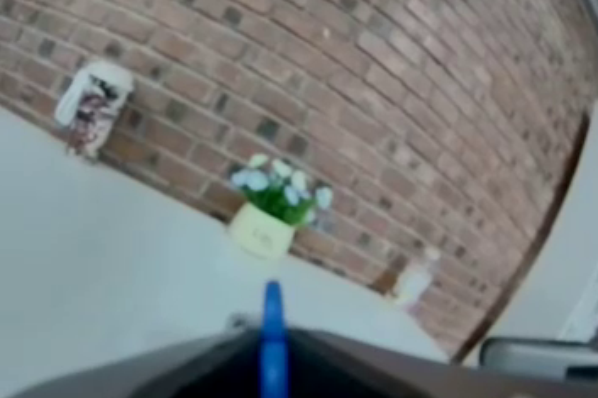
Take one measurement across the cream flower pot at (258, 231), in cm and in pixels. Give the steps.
Physical size ~ 12.0 cm
Edge pixels: (233, 218), (288, 248)
Apparent size = sqrt((288 - 233)**2 + (248 - 218)**2) = 63 px
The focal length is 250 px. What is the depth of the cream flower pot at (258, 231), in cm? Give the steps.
Depth = focal length * physical size / apparent size = 250 * 12.0 / 63 = 47.6 cm
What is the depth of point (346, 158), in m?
0.57
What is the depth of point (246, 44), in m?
0.47
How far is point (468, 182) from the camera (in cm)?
63.4
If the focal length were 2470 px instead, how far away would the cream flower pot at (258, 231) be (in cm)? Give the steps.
Depth = focal length * physical size / apparent size = 2470 * 12.0 / 63 = 470.5 cm
